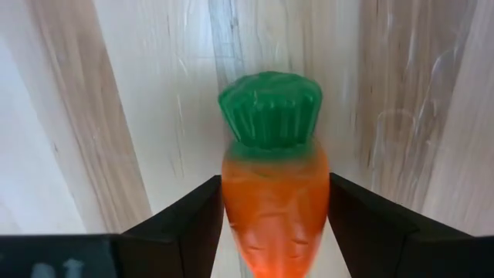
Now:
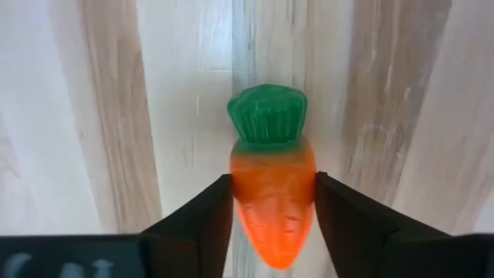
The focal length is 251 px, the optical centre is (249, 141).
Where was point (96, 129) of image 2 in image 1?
[71, 144]
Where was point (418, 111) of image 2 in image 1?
[452, 85]
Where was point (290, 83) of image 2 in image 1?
[287, 66]
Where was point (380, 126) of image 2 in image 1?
[404, 108]
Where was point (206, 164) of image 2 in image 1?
[199, 173]
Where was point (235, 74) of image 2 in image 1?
[218, 62]
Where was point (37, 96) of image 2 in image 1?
[0, 113]
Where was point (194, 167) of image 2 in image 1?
[185, 177]
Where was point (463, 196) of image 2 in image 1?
out of view
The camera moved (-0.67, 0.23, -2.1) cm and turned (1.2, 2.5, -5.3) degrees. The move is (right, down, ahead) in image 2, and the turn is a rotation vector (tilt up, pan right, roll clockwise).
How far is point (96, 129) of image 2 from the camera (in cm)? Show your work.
In image 1: (71, 144)
Lens distortion: small
Corrected for the turn = (71, 144) rotated by (-1.2, -2.5, 5.3) degrees = (54, 132)
Parallax in x = 54 - 96 = -42 px
Pixels from centre = 54 - 249 = -195 px
Depth = (focal length * move right - pixels from centre * move ahead) / parallax = (251 * (-0.67) - (-195) * (-2.1)) / (-42) = (-168.17 - 409.5) / (-42) = -577.67 / (-42) = 13.8 cm
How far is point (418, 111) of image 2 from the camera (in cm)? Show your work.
In image 1: (452, 85)
Lens distortion: small
Corrected for the turn = (452, 85) rotated by (-1.2, -2.5, 5.3) degrees = (438, 110)
Parallax in x = 438 - 418 = 20 px
Pixels from centre = 438 - 249 = 189 px
Depth = (focal length * move right - pixels from centre * move ahead) / parallax = (251 * (-0.67) - 189 * (-2.1)) / 20 = (-168.17 - (-396.9)) / 20 = 228.73 / 20 = 11.4 cm
